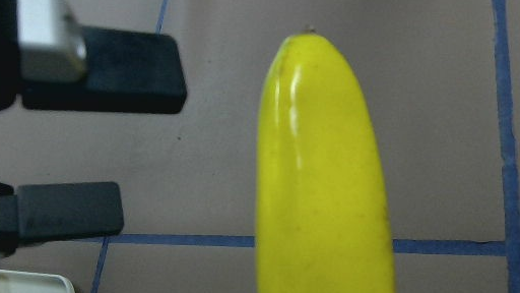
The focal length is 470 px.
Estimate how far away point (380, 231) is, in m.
0.114
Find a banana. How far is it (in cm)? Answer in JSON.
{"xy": [325, 266], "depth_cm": 10.7}
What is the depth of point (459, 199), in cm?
33.7
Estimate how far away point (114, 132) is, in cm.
57.3
